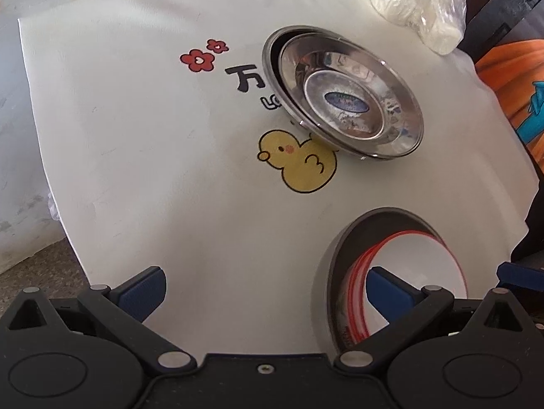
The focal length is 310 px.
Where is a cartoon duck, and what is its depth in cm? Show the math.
Location: (307, 164)
Endpoints: (259, 140), (329, 179)
Size in pixels = √((329 − 259)² + (179 − 140)²) = 80 px
Physical size ≈ 6.6 cm
Distance = focal length × physical size / size in pixels = 310 × 6.6 / 80 = 25.6 cm
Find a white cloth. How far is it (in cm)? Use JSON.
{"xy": [150, 147], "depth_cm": 20.8}
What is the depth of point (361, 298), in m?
0.155
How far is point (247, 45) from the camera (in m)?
0.290
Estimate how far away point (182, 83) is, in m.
0.241
